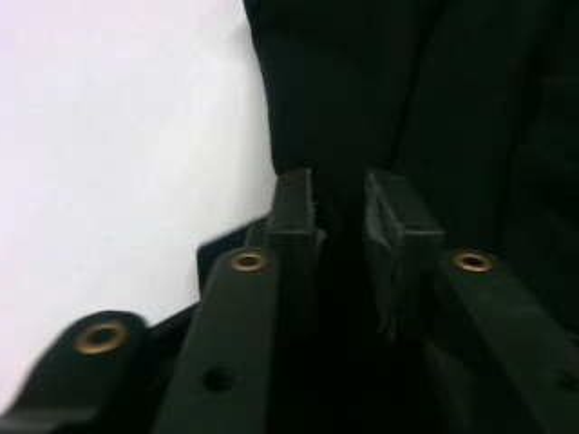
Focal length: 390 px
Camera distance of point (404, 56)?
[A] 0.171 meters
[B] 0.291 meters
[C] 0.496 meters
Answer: A
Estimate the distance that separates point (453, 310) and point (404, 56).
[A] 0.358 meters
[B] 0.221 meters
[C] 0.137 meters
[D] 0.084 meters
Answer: C
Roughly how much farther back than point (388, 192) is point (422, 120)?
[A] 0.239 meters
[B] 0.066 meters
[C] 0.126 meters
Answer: B
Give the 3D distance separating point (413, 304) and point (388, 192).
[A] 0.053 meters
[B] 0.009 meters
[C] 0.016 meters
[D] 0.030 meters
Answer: D
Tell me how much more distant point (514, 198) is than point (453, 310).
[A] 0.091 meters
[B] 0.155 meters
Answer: A
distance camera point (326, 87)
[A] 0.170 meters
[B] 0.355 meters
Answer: A
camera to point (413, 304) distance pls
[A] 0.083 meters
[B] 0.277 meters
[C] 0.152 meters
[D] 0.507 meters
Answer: A
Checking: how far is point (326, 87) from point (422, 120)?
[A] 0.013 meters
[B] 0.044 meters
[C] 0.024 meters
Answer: B
